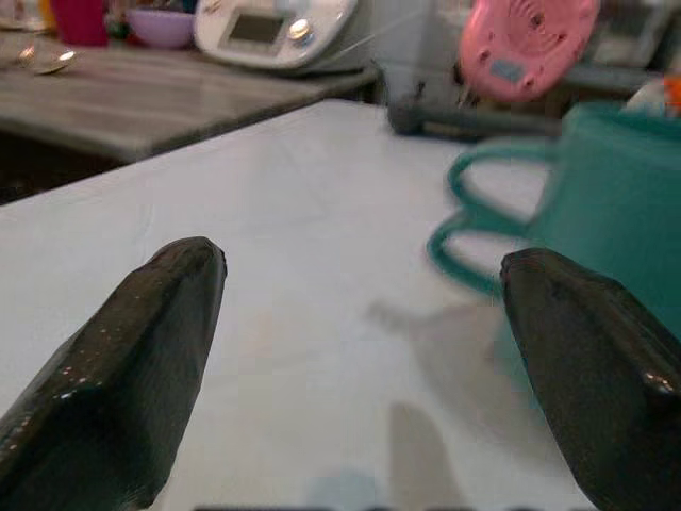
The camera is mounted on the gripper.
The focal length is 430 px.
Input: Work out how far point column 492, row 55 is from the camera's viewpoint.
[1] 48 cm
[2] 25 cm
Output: 1
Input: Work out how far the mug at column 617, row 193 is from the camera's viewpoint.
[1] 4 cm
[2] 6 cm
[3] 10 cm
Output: 3
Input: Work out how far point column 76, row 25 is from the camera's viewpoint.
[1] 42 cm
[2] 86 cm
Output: 2
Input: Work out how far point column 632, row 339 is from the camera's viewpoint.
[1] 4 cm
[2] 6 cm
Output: 2
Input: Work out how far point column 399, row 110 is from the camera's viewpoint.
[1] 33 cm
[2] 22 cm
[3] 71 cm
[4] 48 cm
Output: 4
